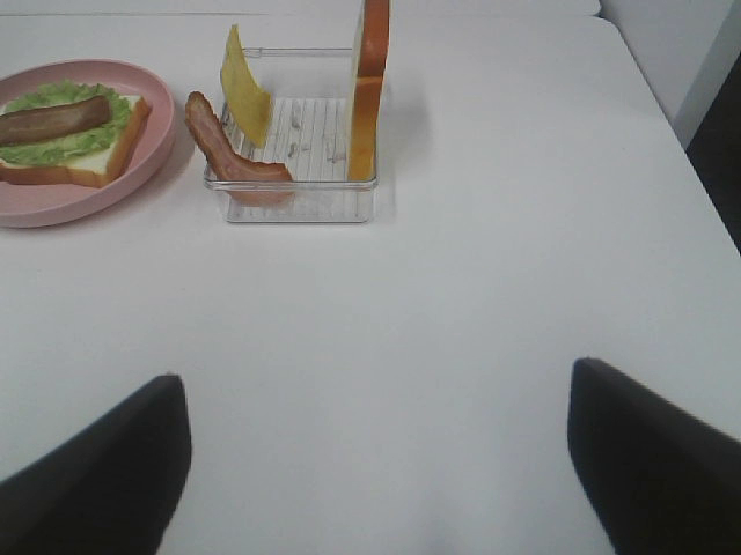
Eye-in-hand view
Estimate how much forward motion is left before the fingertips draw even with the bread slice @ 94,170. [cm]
Approximately 38.0 cm

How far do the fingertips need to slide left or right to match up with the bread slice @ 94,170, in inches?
8.7 in to the left

